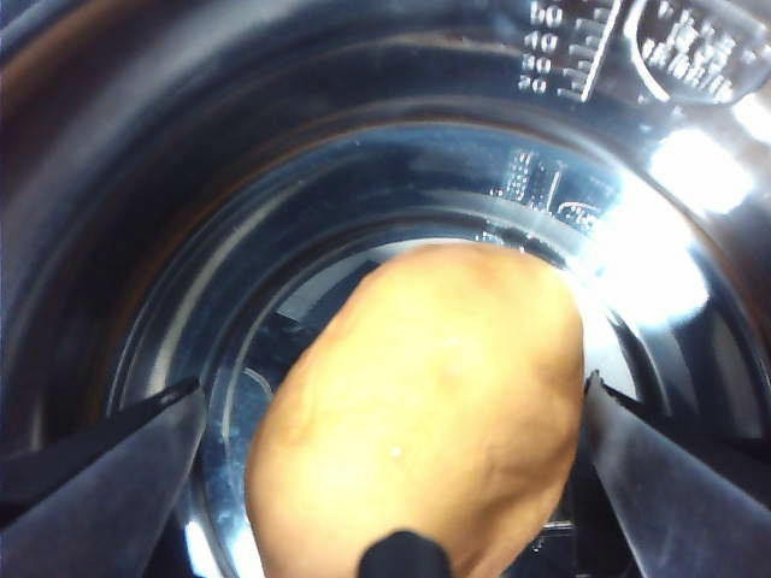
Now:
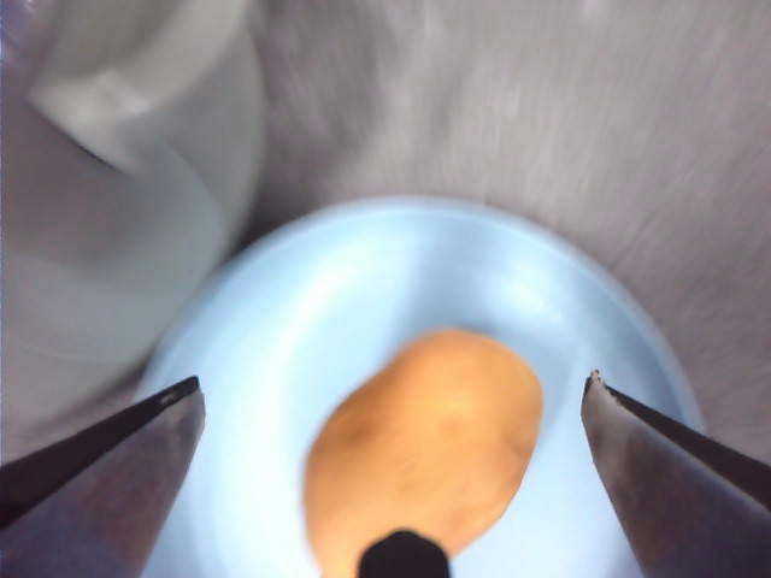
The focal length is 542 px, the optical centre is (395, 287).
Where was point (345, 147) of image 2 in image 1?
out of view
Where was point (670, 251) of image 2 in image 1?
out of view
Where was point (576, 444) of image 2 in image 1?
out of view
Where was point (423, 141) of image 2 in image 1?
out of view
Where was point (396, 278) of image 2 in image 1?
out of view
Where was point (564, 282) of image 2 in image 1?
out of view
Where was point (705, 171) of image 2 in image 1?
out of view
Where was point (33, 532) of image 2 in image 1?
on the gripper
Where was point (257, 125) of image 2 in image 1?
out of view
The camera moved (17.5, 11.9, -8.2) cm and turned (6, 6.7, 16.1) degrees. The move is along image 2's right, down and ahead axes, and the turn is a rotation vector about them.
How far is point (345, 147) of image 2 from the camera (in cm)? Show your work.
Same point in image 1: out of view, so can't triangulate
Estimated depth ≈ 25.7 cm
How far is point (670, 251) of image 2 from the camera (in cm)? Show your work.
Same point in image 1: out of view, so can't triangulate
Estimated depth ≈ 22.8 cm
